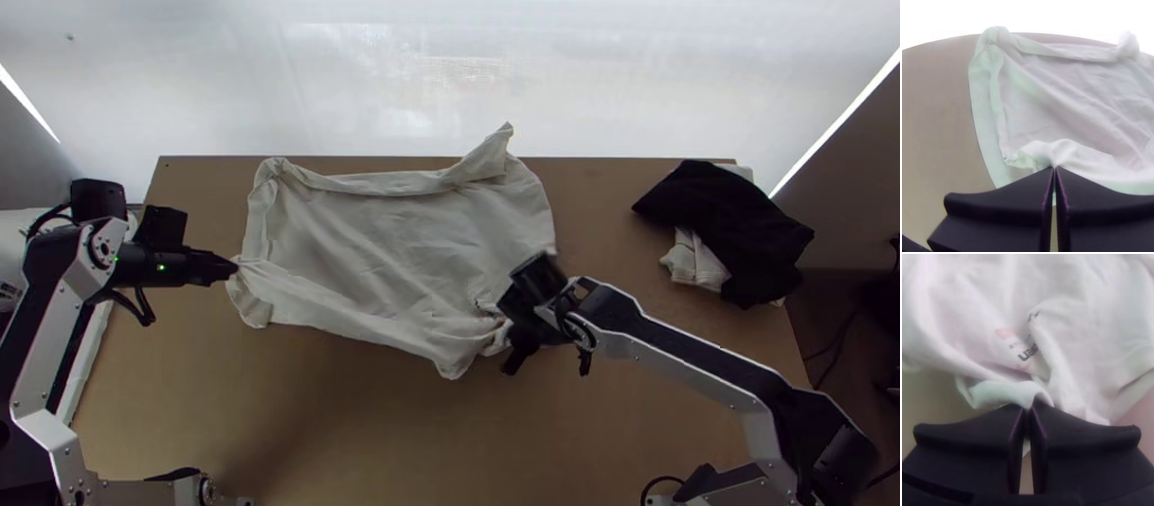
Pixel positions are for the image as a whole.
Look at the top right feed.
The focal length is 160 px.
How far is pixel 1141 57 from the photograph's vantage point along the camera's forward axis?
0.42 metres

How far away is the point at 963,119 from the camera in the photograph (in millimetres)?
259

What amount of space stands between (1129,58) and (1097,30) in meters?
0.20

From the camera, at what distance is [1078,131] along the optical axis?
0.29m

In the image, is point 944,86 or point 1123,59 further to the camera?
point 1123,59

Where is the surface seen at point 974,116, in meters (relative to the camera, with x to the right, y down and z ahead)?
(-0.092, -0.017, 0.265)

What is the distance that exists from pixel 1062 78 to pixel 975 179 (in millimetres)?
260

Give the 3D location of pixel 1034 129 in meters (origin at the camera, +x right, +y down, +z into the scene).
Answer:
(0.011, 0.006, 0.276)

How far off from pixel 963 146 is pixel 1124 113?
348 millimetres

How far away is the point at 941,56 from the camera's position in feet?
0.96

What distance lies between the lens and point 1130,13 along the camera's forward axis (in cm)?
45.3

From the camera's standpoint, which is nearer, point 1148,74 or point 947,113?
point 947,113

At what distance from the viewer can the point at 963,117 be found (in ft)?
0.85

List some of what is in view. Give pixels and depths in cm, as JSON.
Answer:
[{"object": "shirt", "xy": [1083, 107], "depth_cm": 30.9}]

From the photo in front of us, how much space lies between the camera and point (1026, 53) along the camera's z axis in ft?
1.10

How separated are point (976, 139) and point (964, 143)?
22mm

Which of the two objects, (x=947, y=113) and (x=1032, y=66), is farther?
(x=1032, y=66)

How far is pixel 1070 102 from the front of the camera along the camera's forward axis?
305 mm
